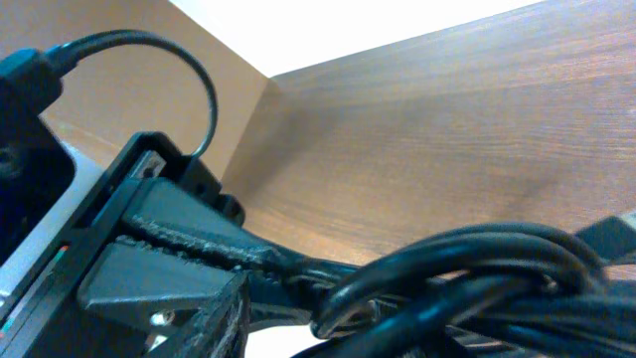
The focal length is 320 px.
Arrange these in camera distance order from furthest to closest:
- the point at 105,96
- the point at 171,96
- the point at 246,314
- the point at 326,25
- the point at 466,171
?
the point at 171,96
the point at 105,96
the point at 326,25
the point at 466,171
the point at 246,314

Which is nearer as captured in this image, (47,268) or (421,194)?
(47,268)

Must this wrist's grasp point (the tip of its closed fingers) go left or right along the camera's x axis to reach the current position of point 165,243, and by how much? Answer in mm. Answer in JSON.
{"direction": "left", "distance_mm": 51}

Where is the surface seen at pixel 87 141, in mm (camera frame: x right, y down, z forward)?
(-547, -86, 769)

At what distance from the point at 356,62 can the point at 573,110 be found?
18.43 inches

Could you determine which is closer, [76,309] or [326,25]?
[76,309]

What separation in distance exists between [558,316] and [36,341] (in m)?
0.14

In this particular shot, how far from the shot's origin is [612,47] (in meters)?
0.37

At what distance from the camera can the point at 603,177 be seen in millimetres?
327

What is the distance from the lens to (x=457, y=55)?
1.766 ft

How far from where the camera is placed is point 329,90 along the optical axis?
2.541 feet

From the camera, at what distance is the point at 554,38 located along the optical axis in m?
0.43

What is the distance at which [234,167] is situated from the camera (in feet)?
3.19

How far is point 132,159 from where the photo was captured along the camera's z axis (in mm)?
140

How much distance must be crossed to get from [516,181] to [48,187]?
1.423ft

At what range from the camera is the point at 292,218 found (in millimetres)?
665

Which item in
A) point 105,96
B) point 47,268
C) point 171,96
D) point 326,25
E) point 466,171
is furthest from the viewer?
point 171,96

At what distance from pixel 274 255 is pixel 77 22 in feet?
3.00

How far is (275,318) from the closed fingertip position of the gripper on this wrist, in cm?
2.0

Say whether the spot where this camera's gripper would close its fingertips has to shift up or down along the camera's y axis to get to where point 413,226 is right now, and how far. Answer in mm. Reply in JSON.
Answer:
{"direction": "down", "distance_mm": 34}

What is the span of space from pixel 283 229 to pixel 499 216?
41.0 centimetres

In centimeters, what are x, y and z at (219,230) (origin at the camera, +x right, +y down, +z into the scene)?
(-3.3, 1.8, 11.2)

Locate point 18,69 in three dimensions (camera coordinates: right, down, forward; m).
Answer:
(-0.077, -0.028, 0.082)

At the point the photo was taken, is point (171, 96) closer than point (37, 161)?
No

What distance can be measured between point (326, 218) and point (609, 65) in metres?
0.44

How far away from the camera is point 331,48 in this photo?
2.592 ft

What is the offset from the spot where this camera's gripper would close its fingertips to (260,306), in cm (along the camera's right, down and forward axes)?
(-1.7, 0.5, 0.5)
